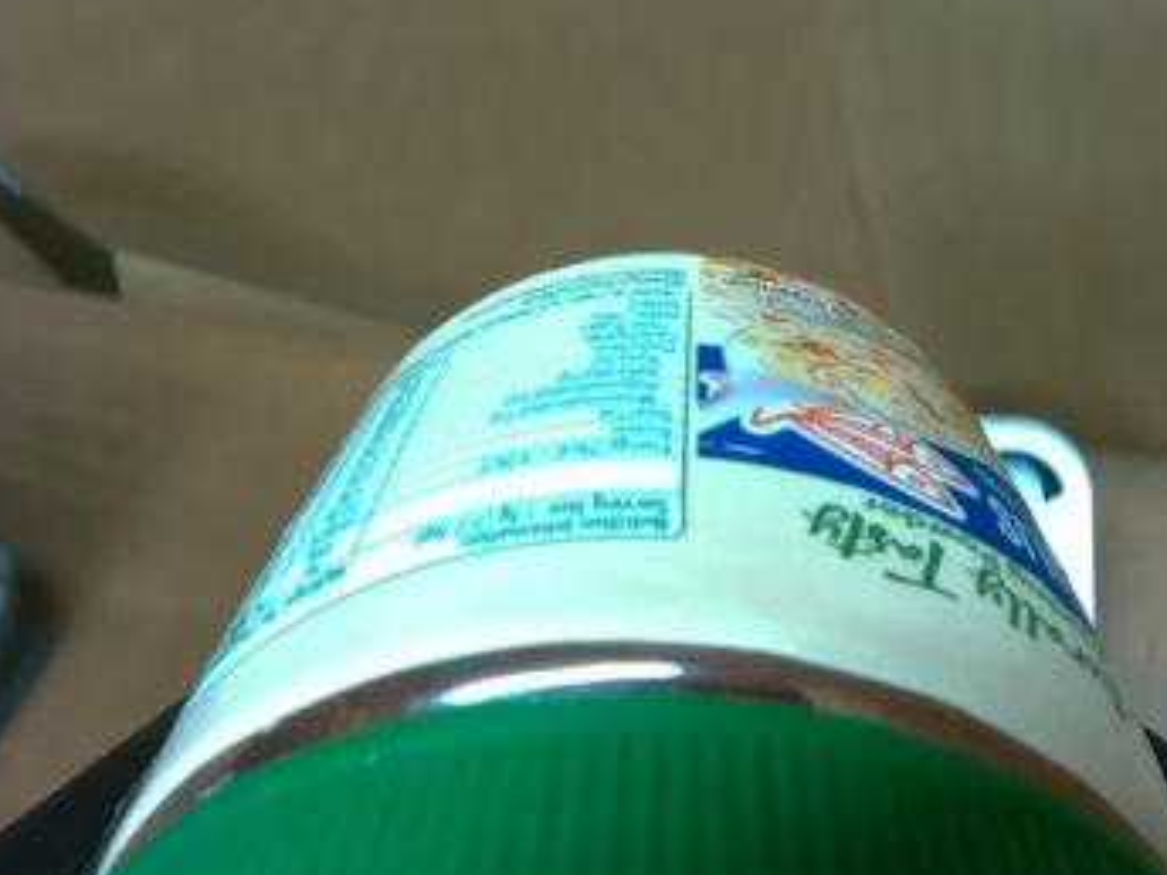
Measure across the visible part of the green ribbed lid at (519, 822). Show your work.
Physical span ≈ 5.1 cm
Edges: (174, 822), (1097, 822)
Span in the image = 1097 - 174 = 923 px
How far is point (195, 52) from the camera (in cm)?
52.4
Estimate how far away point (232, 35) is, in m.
0.491
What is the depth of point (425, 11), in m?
0.408
